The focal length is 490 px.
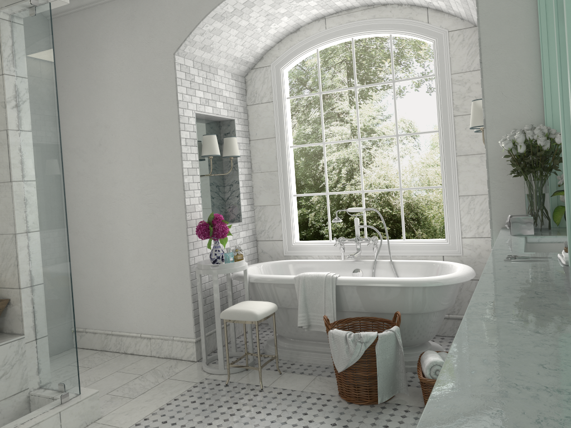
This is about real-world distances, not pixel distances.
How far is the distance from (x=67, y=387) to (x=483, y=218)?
3591mm

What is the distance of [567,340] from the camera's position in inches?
42.4

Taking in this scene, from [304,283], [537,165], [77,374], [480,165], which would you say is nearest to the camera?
[537,165]

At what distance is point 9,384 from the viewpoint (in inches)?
115

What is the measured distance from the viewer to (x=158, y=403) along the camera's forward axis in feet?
11.8

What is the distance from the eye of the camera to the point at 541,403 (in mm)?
801

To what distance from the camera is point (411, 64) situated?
9.65 meters

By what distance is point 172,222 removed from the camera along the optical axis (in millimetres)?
4466

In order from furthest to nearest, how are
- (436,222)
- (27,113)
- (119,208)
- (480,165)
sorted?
1. (436,222)
2. (119,208)
3. (480,165)
4. (27,113)

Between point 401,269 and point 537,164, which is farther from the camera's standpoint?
point 401,269

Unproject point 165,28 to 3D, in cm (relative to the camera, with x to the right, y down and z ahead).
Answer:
(-106, -147, 440)

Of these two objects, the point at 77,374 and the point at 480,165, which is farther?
the point at 480,165

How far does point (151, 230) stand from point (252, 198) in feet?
4.17

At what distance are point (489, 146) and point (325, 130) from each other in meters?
7.31

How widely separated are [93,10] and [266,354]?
11.9 ft

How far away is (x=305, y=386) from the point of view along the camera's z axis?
3.71m

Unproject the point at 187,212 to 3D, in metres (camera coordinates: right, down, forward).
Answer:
(-0.88, 0.17, 4.40)

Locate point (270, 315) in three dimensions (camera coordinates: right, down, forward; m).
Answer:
(-0.12, 0.96, 3.89)

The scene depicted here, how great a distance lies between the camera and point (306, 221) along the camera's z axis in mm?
10777

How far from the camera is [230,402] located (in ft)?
11.6

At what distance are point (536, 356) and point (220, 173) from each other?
445 centimetres

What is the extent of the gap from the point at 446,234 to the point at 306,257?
146 cm

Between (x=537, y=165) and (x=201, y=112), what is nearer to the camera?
(x=537, y=165)
